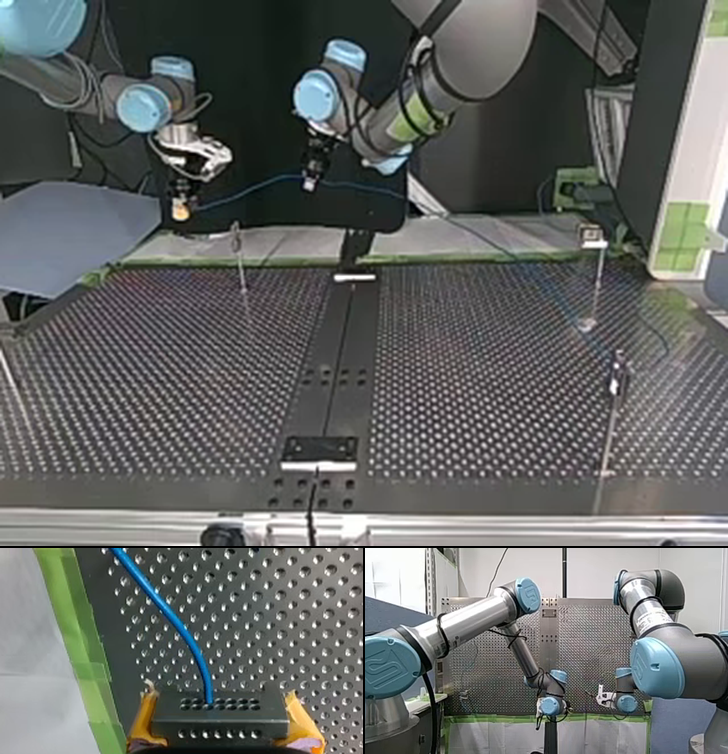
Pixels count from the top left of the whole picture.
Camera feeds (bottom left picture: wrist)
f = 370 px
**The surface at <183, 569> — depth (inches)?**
Roughly 12.9 in.

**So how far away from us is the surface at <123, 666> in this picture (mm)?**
Roughly 409 mm.

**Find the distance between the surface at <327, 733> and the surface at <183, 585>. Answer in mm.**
Roughly 221 mm.

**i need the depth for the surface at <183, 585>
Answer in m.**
Roughly 0.335 m.

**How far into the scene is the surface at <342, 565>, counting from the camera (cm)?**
Roughly 29.0 cm.

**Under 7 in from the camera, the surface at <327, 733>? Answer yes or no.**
No.

